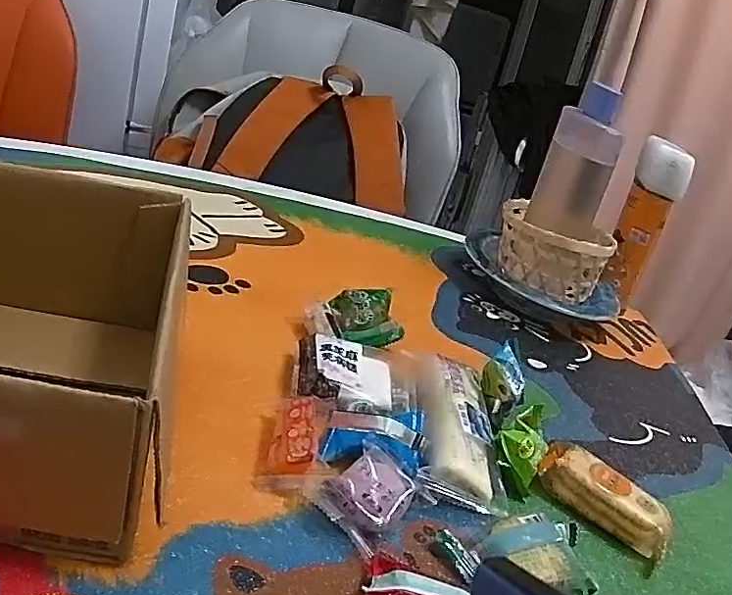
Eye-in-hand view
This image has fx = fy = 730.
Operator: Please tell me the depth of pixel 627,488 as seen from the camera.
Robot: 433 millimeters
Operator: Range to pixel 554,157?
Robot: 640 millimeters
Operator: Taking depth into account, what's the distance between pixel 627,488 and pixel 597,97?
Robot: 351 millimeters
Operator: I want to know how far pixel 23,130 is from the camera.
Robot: 1128 millimeters
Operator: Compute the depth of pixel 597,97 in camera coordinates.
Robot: 619 millimeters
